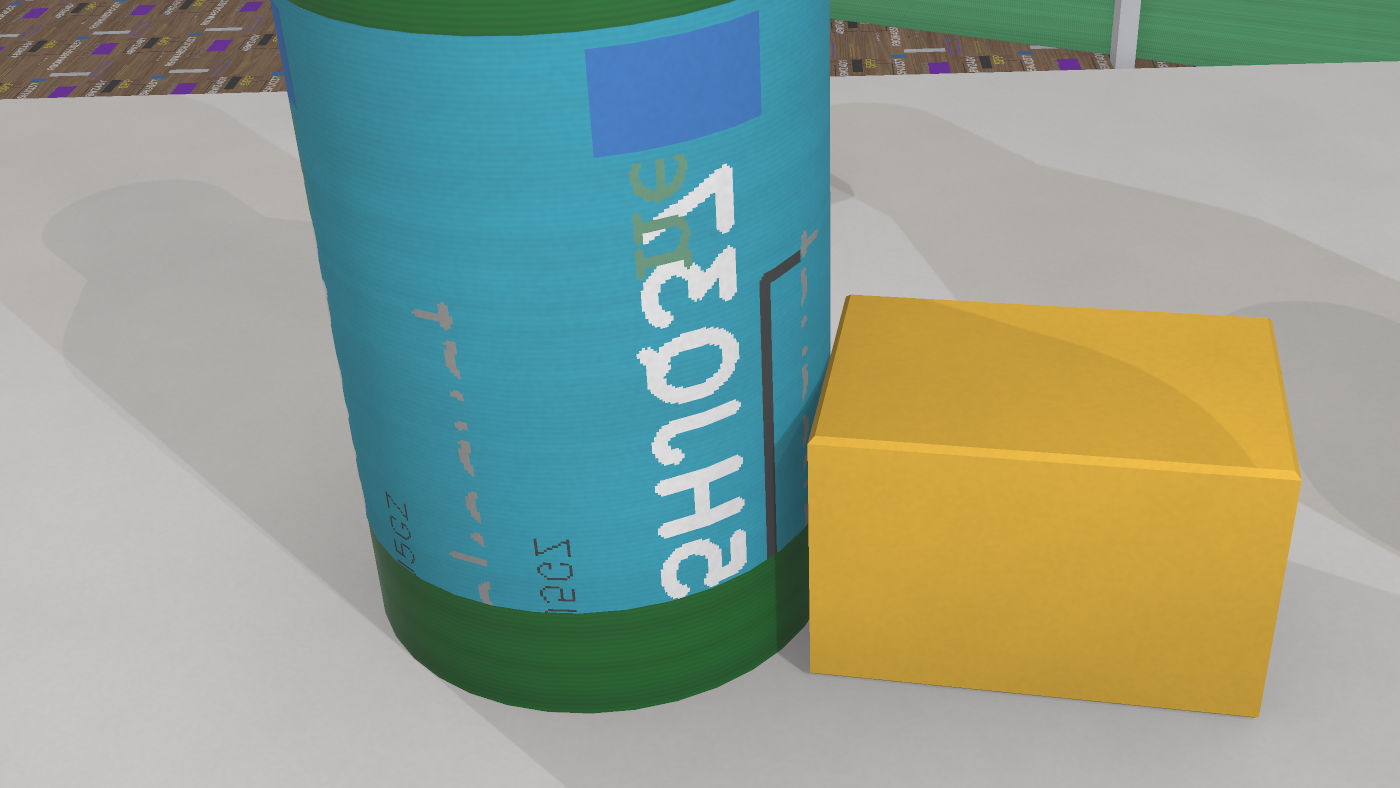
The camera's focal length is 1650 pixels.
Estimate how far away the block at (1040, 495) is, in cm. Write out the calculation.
Physical span ≈ 5.1 cm
Edge pixels: (808, 472), (1293, 521)
Span in pixels = sqrt((1293 - 808)^2 + (521 - 472)^2) = 487 px
Depth = focal length * physical span / span in pixels = 1650 * 5.1 / 487 = 17.3 cm
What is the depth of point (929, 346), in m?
0.192
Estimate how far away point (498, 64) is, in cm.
14.9
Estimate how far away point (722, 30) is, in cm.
15.4
